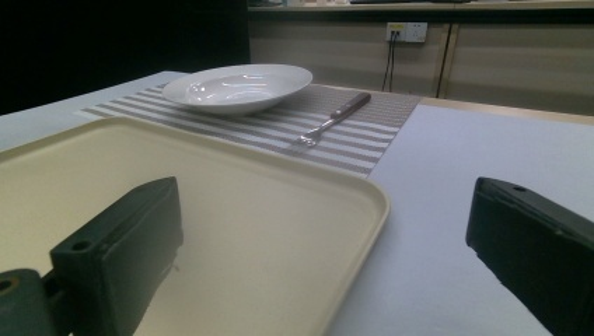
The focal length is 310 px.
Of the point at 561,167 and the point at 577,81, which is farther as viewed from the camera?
the point at 577,81

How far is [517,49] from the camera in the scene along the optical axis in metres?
1.204

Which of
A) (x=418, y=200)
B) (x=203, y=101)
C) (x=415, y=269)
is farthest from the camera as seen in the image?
(x=203, y=101)

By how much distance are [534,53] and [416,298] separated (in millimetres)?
1443

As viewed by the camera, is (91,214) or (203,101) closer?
(91,214)

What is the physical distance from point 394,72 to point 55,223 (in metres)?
1.486

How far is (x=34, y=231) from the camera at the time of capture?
22.0 centimetres

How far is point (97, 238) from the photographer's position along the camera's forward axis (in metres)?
0.057

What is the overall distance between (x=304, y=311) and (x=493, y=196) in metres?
0.111

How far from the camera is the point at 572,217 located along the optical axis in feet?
0.215

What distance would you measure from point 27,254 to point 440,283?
0.261 meters

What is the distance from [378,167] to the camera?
0.279 m

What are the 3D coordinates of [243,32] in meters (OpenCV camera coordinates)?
(-0.233, -0.600, 1.339)

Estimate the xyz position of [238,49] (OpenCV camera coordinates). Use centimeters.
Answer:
(-25.1, -52.4, 133.6)

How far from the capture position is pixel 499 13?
2.954 feet

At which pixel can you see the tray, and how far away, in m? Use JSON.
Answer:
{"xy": [231, 210], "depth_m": 0.229}

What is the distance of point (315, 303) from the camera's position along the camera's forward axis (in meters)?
0.157

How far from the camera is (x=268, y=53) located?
68.09 inches
